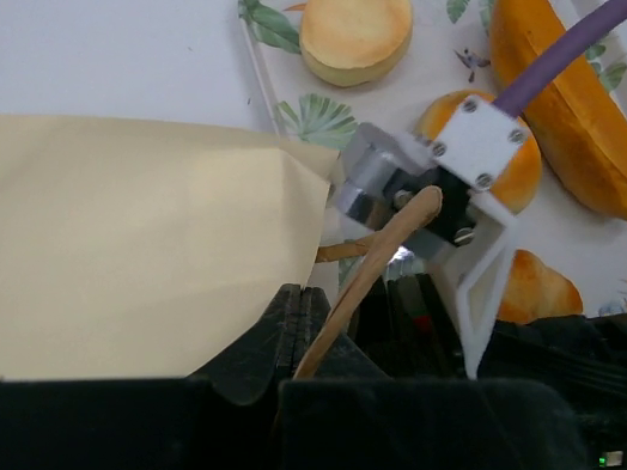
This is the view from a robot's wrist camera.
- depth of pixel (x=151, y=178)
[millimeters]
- It's roughly 270 mm from the lens.
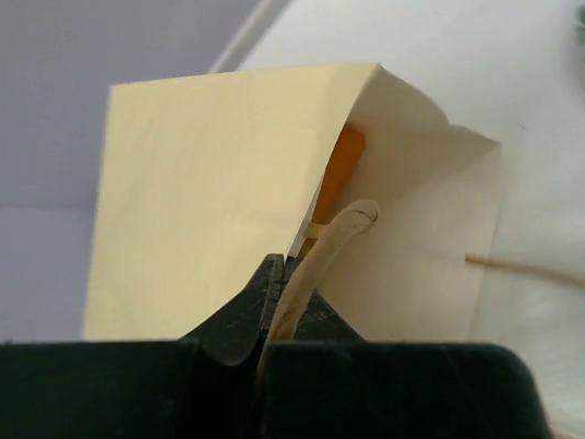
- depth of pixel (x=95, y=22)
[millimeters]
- It's roughly 362 mm from the lens.
